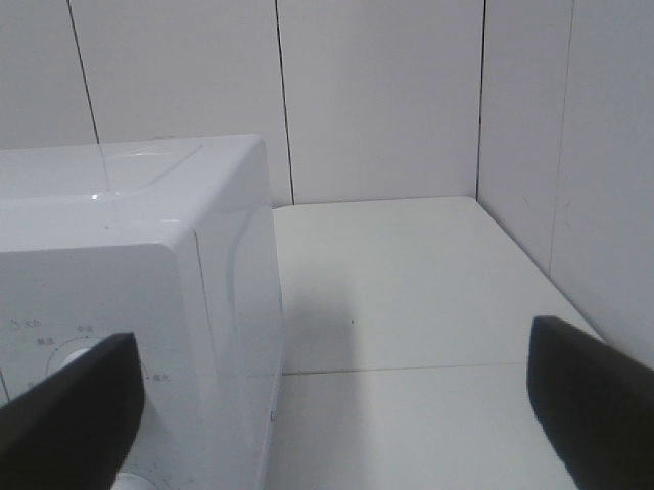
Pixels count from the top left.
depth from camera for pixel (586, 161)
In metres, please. It's 0.570 metres away.
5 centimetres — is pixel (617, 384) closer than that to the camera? No.
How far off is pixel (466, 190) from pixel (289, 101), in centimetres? Close to 38.1 centimetres.
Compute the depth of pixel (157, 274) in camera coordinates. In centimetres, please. It's about 23.1 centimetres away.
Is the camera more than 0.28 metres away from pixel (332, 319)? Yes.
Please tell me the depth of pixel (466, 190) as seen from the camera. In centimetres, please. It's roughly 99.9 centimetres from the lens.
